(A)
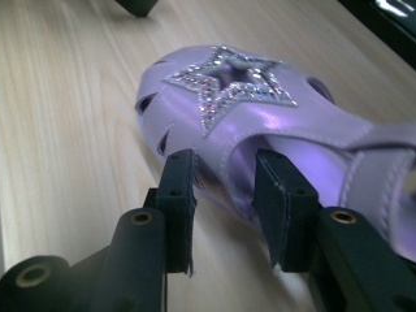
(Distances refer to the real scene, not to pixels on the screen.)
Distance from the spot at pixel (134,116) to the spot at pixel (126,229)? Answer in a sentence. In the real scene, the spot at pixel (126,229) and the spot at pixel (134,116) are separated by 0.105 meters, point to point.
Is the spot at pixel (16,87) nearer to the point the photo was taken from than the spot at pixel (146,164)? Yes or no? No
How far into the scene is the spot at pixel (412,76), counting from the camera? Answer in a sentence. Judging by eye, the spot at pixel (412,76) is 0.161 meters from the camera.
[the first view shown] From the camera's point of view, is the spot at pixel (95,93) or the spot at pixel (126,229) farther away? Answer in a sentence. Of the two, the spot at pixel (126,229) and the spot at pixel (95,93), the farther is the spot at pixel (95,93).
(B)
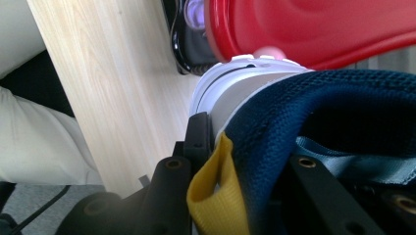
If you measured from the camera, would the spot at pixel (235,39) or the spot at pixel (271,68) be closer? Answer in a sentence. Of the spot at pixel (235,39) and the spot at pixel (271,68), nearest the camera position is the spot at pixel (271,68).
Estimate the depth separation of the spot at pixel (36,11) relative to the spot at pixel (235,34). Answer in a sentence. The range offset of the spot at pixel (36,11) beyond the spot at pixel (235,34) is 0.198 meters.
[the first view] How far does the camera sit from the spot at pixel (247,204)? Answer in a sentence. From where the picture was taken, the spot at pixel (247,204) is about 0.104 meters away.
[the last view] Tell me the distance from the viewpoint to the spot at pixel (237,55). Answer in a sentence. The estimated depth of the spot at pixel (237,55) from the camera is 0.190 meters.
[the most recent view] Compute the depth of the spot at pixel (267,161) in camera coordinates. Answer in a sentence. The spot at pixel (267,161) has a depth from the camera of 0.069 meters.
